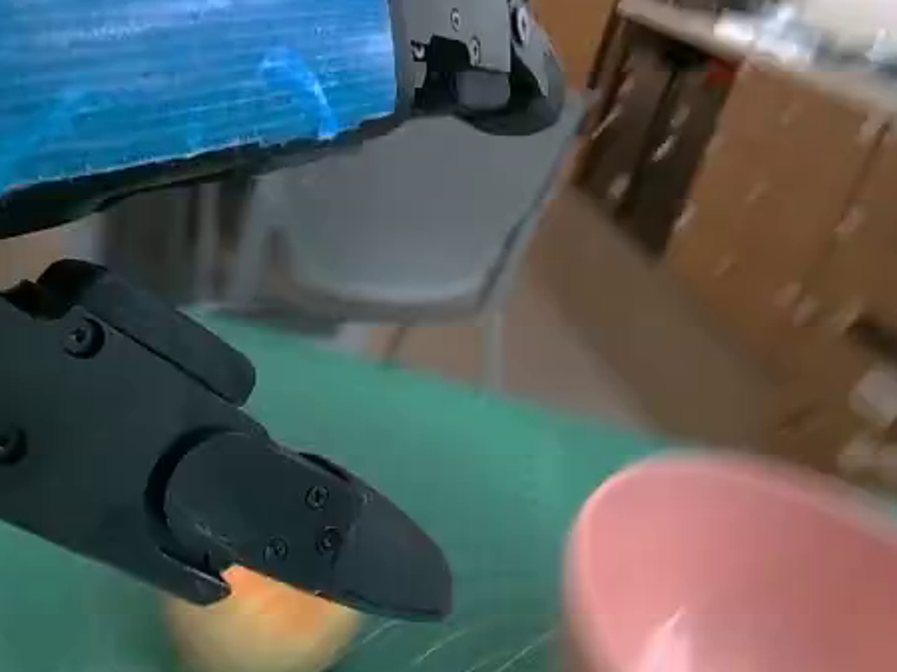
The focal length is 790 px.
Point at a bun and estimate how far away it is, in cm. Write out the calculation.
Position in the image: (262, 633)
Opposite edges: (164, 605), (330, 668)
Size in the image = sqrt((330 - 164)^2 + (668 - 605)^2) = 178 px
True size: about 6.8 cm
Distance from the camera = focal length * true size / size in the image = 790 * 6.8 / 178 = 30.2 cm
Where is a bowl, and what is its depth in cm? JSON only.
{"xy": [810, 603], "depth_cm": 35.2}
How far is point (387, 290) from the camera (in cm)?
114.8
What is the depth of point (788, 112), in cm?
202.2
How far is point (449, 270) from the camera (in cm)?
112.9
